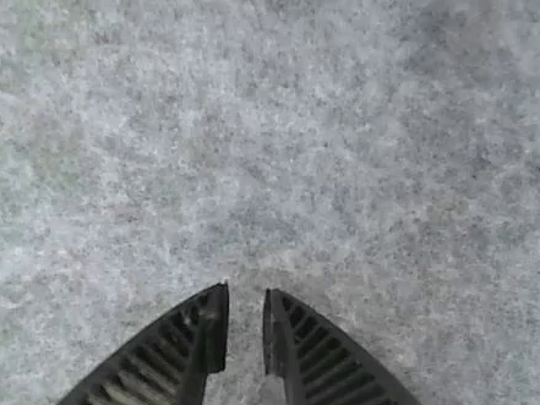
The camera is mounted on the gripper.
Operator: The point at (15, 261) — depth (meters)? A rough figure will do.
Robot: 0.14 meters.
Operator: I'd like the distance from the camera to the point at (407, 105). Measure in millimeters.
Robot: 147 millimeters.
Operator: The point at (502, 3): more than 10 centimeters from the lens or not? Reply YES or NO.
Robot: YES.
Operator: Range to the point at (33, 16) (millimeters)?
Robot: 144 millimeters.
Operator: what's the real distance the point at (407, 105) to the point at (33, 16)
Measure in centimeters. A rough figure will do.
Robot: 10 centimeters.
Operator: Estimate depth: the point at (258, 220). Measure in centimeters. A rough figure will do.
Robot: 14 centimeters.
